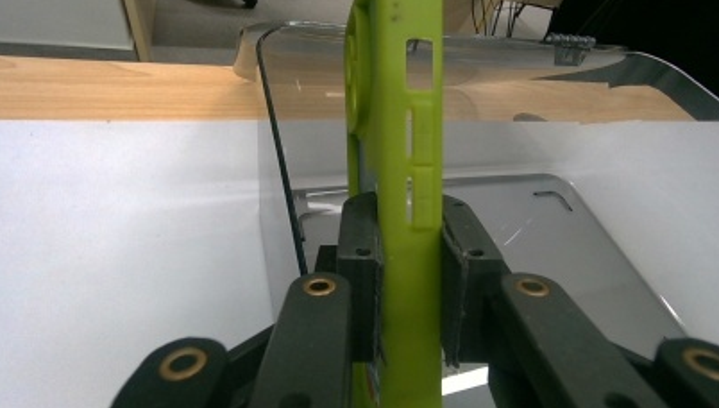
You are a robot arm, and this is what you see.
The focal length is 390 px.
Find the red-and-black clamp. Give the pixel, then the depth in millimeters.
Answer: I can't answer that: there isn't a red-and-black clamp in the photo.
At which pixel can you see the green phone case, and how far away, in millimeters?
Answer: (396, 169), 90 mm
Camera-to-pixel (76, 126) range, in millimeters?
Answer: 227 mm
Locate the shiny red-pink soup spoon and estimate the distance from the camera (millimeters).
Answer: This photo doesn't show any shiny red-pink soup spoon.
